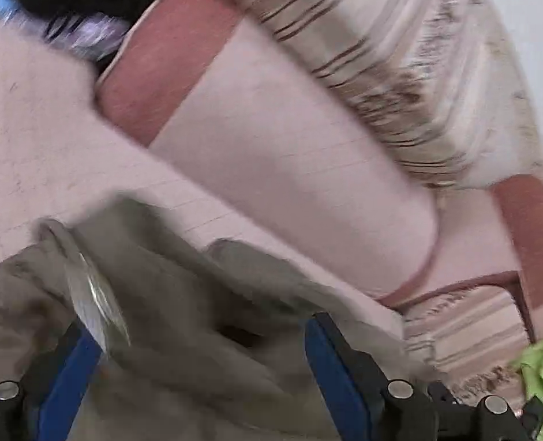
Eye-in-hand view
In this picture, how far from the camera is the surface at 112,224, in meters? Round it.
0.21 meters.
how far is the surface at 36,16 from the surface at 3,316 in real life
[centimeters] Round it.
40 centimeters.
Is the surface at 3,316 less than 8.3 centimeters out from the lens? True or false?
False.
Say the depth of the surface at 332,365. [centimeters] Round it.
9 centimeters.
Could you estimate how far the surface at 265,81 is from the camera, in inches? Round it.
18 inches.
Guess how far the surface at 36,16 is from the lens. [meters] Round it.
0.33 meters.
